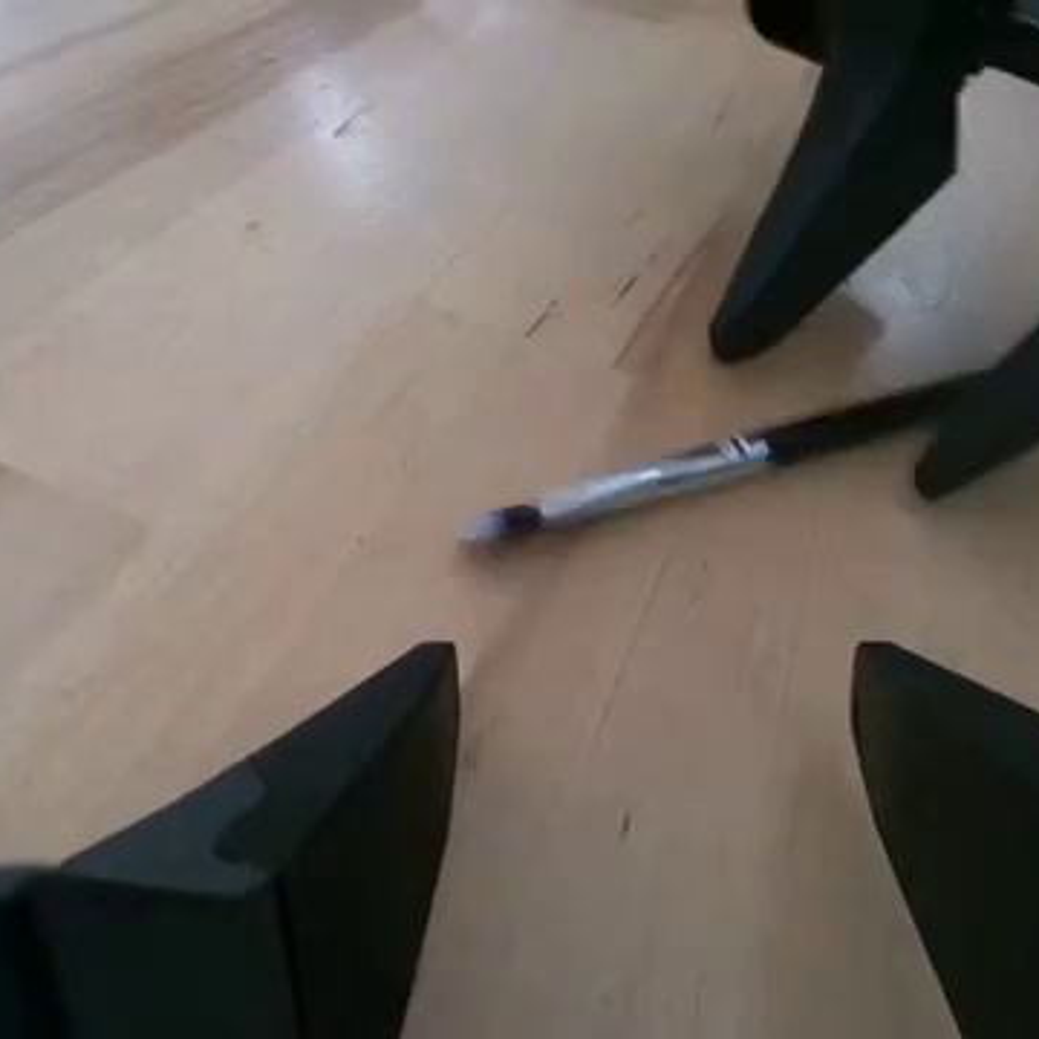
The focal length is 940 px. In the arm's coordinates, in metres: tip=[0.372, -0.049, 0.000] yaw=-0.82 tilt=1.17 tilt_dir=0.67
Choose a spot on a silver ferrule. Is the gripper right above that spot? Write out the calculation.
Silver ferrule: pixel (725, 460)
Where the gripper would land: (643, 737)
Gap right in the image ≈ 0.015 m
Gap up in the image ≈ 0.049 m
Image right, in the arm's axes = (cos(yaw), sin(yaw)) = (cos(-0.82), sin(-0.82)) = (0.682, -0.731)
Image up, in the arm's axes = (-sin(yaw), cos(yaw)) = (0.731, 0.682)
Move = gap right · image right + gap up · image up = 0.015 · (0.682, -0.731) + 0.049 · (0.731, 0.682) = (0.046, 0.022) m
Target = tip + move = (0.372, -0.049) + (0.046, 0.022) = (0.418, -0.027) m
Length of the move = √(0.046² + 0.022²) = 0.051 m
Lined up (within 0.02 m)? 0.051 ≥ 0.02, so no
